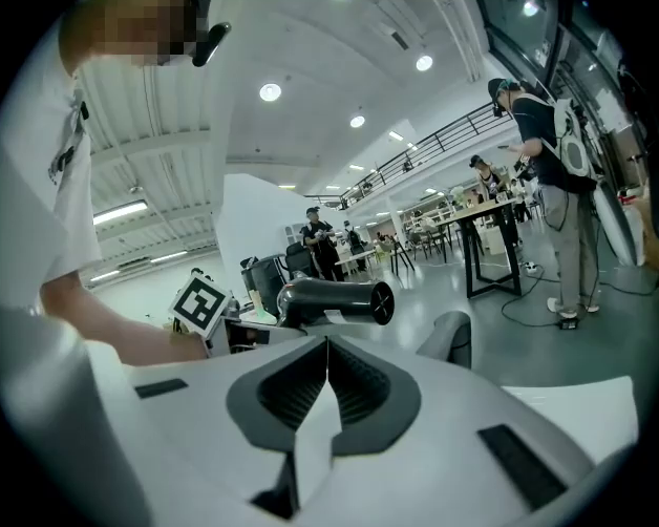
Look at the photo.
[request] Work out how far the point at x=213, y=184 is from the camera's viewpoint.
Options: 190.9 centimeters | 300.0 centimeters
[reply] 190.9 centimeters
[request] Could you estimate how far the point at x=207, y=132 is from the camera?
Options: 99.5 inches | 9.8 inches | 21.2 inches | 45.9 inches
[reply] 45.9 inches
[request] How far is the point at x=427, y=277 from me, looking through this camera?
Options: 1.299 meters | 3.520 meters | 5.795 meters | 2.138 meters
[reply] 2.138 meters
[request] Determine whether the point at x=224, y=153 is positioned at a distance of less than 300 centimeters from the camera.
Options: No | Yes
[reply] Yes
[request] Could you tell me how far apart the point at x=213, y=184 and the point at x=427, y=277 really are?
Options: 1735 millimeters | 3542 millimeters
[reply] 3542 millimeters
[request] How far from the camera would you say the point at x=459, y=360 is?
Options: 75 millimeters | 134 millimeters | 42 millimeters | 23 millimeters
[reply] 134 millimeters
